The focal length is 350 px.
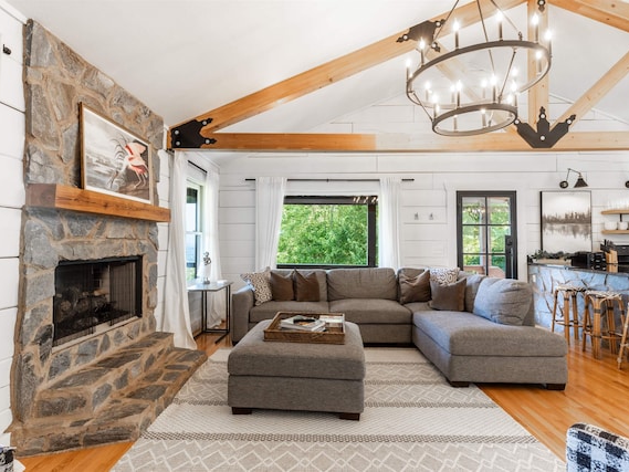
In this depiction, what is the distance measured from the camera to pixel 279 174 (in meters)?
5.52

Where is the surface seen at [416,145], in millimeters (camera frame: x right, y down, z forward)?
(1137, -1015, 3966)

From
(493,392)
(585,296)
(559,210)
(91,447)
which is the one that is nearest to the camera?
(91,447)

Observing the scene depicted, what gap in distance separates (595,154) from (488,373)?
4613 mm

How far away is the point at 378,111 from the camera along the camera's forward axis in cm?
557

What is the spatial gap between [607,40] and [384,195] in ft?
10.3

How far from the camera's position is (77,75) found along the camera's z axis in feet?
7.71

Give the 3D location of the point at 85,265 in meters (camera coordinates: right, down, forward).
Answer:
(-1.73, 0.23, 2.64)

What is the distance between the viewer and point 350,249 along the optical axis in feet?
18.6

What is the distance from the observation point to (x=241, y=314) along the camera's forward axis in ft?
13.1

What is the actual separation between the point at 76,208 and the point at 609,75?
17.0 ft

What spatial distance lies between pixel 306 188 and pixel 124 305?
3.19 m

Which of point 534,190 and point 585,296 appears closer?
point 585,296

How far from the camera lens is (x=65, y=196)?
206 cm

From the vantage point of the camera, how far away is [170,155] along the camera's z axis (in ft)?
12.7

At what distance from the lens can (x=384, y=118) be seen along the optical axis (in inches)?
219

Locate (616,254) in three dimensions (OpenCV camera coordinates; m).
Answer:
(4.41, 0.27, 5.23)

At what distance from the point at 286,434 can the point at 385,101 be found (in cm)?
495

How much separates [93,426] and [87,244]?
3.86 ft

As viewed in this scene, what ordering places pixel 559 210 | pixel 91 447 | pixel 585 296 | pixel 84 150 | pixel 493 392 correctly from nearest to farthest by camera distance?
1. pixel 91 447
2. pixel 84 150
3. pixel 493 392
4. pixel 585 296
5. pixel 559 210

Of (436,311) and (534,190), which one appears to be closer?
(436,311)

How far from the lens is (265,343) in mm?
2529

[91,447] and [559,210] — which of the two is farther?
[559,210]
